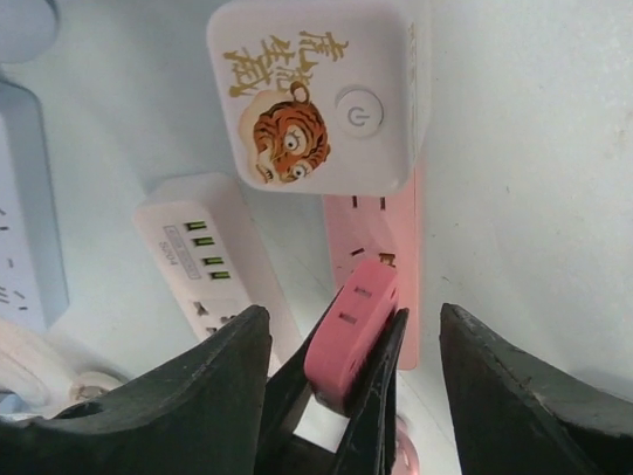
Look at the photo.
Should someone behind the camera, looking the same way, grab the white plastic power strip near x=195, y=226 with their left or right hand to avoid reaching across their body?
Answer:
Left.
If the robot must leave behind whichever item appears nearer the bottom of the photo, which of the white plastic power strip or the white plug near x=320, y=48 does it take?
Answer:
The white plug.
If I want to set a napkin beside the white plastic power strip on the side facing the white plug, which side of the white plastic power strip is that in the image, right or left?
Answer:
Right.
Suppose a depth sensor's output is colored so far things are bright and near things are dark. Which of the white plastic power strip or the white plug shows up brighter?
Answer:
The white plastic power strip.
